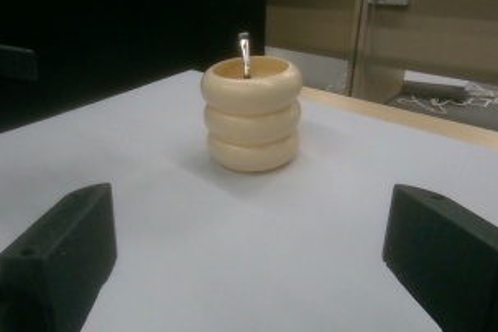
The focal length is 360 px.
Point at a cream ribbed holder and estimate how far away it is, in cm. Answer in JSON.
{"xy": [252, 107], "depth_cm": 33.4}
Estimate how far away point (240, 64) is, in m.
0.40
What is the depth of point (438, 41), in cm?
152.4
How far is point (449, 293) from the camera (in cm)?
6.5
